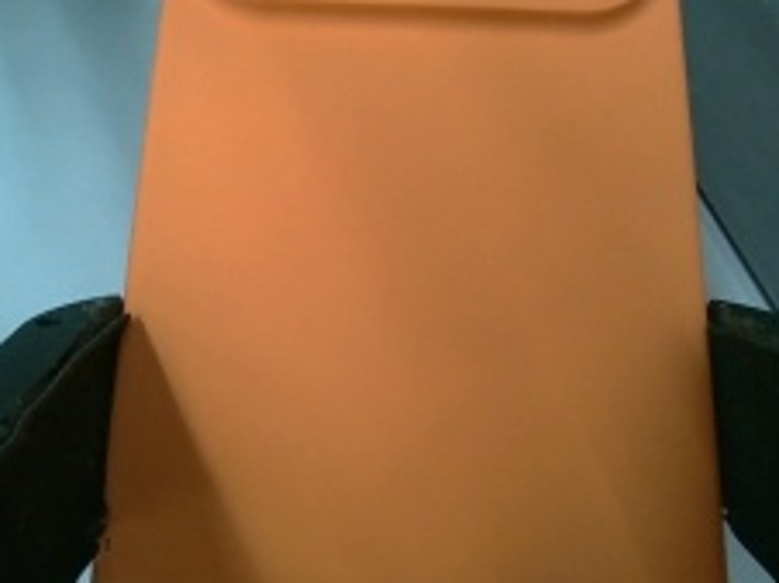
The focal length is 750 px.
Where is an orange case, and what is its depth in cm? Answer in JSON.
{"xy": [411, 495], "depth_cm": 7.8}
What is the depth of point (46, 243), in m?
0.16
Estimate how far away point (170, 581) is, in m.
0.08
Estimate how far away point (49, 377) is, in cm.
7.0
